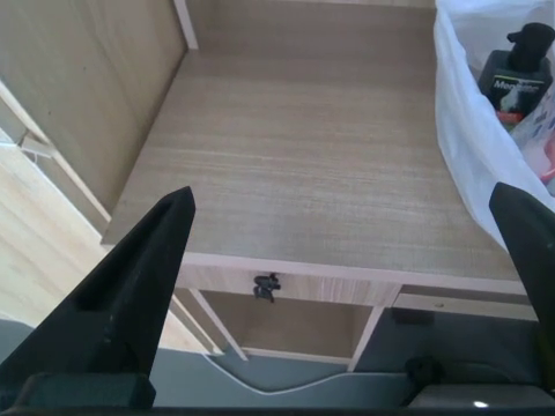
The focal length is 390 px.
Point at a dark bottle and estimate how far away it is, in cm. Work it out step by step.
Pixel: (519, 74)
Edges: (501, 50), (543, 92)
Span in the image = √((543 - 501)² + (92 - 50)²) = 59 px
Actual span ≈ 6.0 cm
Distance = focal length · actual span / span in the image = 390 · 6.0 / 59 = 39.7 cm
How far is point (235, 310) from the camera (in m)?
0.808
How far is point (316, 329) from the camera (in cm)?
91.4
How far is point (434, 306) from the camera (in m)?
0.480
